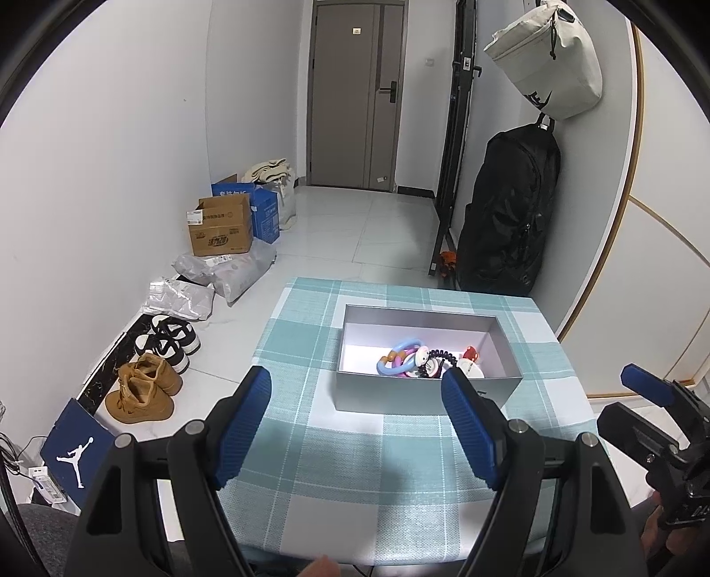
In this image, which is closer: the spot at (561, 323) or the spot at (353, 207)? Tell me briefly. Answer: Looks like the spot at (561, 323).
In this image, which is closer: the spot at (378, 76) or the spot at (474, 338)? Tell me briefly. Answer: Looks like the spot at (474, 338).
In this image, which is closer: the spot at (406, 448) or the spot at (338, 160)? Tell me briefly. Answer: Looks like the spot at (406, 448).
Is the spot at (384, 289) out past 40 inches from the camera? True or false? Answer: false
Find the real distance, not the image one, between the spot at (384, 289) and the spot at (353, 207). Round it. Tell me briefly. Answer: Just about 68 inches.
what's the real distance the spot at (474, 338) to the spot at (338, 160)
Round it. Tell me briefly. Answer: roughly 97 inches
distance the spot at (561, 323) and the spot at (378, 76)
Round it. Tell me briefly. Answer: Somewhere around 95 inches.
